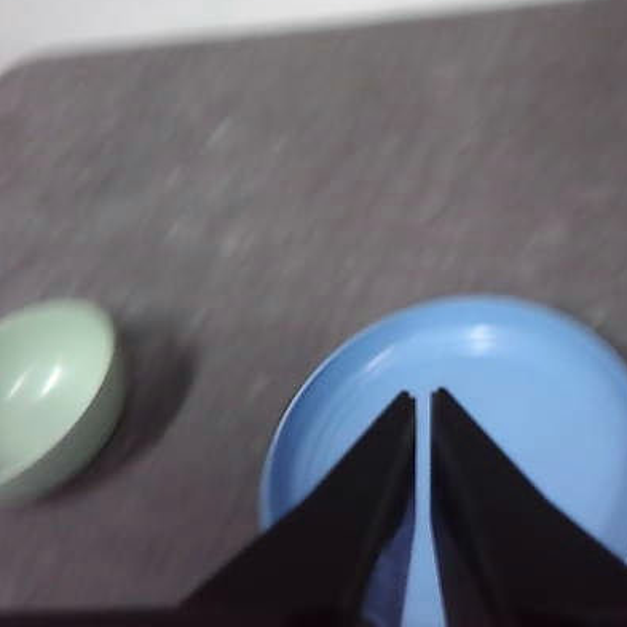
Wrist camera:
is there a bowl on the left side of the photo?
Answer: yes, there's a bowl at the left edge.
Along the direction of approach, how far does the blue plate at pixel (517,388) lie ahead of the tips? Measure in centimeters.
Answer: 23.9 centimetres
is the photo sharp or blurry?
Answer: it's fairly blurry overall.
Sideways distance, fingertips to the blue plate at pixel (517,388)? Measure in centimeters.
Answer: 5.4 centimetres to the right
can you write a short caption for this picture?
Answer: a black gripper hovers over a blue plate, with a pale green bowl off to the left on a dark grayish surface.
